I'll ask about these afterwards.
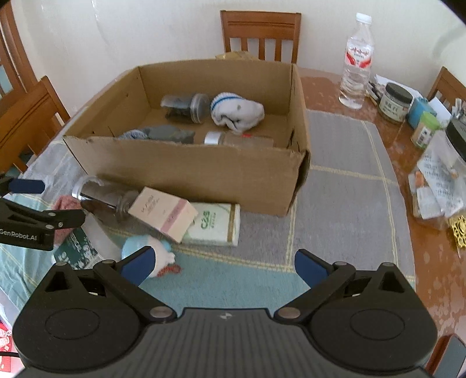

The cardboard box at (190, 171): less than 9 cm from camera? No.
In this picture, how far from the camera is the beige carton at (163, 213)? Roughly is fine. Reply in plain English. 22 cm.
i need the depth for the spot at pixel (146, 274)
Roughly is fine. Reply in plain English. Close to 11 cm.
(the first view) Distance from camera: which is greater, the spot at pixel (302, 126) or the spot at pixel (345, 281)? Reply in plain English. The spot at pixel (302, 126) sits farther back.
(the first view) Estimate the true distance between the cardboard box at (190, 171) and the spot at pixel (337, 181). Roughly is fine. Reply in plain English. That's roughly 20 cm.
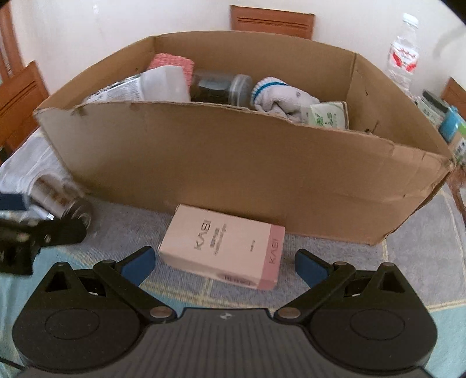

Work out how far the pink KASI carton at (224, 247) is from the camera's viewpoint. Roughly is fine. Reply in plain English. Estimated at 13 cm.
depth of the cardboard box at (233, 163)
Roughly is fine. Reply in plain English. It's about 11 cm away.
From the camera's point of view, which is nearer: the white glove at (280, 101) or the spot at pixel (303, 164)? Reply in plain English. The spot at pixel (303, 164) is nearer the lens.
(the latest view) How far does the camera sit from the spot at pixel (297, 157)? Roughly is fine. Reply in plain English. Around 10 cm.
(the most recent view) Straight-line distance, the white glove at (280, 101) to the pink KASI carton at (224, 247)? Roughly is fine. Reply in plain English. Straight line: 18 cm.
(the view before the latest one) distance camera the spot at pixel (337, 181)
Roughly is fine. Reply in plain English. 27 cm, roughly.
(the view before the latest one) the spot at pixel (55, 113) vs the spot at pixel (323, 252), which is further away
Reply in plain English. The spot at pixel (55, 113) is deeper.
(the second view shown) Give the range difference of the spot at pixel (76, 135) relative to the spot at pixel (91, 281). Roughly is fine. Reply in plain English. By about 4 cm.
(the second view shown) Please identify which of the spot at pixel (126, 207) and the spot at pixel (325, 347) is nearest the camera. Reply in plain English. The spot at pixel (325, 347) is in front.
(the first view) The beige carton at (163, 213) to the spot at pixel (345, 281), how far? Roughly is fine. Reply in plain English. Just about 18 cm.
